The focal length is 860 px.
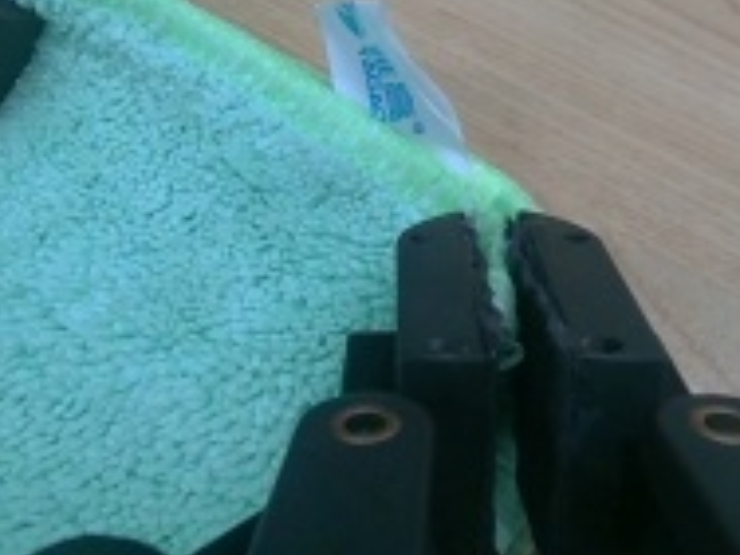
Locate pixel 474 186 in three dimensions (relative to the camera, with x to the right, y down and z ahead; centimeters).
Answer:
(1.2, -1.1, 10.1)

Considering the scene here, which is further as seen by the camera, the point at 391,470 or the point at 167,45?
the point at 167,45

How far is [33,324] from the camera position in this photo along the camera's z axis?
0.104 m

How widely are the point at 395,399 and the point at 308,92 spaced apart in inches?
2.19

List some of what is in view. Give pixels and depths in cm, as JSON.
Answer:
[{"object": "towel", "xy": [21, 281], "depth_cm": 10.8}, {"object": "label", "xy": [383, 72], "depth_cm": 11.9}]

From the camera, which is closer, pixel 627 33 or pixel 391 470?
pixel 391 470

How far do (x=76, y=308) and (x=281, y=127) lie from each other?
34 mm

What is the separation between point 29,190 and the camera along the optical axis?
11.8 centimetres

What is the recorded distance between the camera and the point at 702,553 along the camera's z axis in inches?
2.31

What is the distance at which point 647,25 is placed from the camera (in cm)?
13.6

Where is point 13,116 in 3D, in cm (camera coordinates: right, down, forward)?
(-5.2, -2.4, 12.7)

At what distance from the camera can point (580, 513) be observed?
73 mm

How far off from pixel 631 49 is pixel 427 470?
0.096 meters

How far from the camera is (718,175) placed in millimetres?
121

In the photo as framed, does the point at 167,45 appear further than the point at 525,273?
Yes

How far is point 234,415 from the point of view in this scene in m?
0.095

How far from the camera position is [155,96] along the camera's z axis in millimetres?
122
